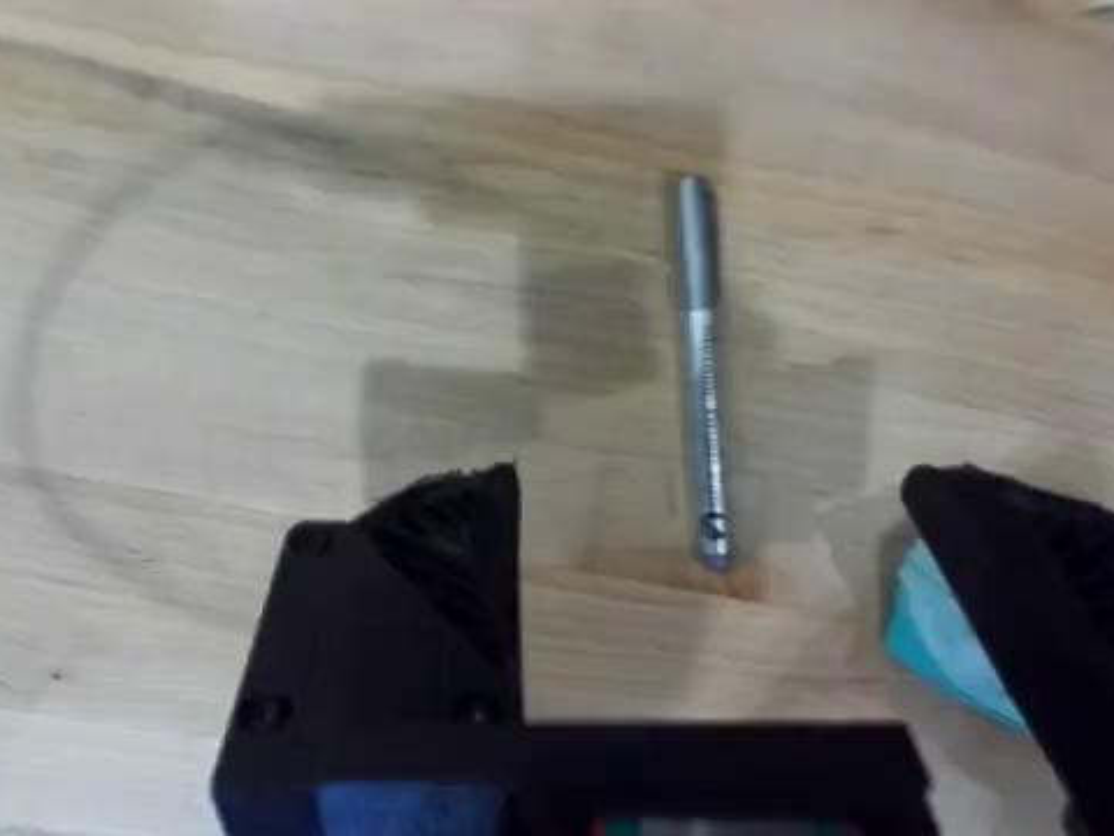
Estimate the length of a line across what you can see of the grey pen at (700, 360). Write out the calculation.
Physical size ≈ 14.1 cm
Edges: (692, 174), (709, 569)
Apparent size = √((709 - 692)² + (569 - 174)²) = 395 px
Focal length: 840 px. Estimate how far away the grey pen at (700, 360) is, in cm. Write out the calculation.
Depth = focal length × physical size / apparent size = 840 × 14.1 / 395 = 30.0 cm
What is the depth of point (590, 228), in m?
0.29
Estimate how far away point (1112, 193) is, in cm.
31.0
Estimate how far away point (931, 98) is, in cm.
29.8
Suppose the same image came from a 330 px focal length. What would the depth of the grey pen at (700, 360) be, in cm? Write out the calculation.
Depth = focal length × physical size / apparent size = 330 × 14.1 / 395 = 11.8 cm
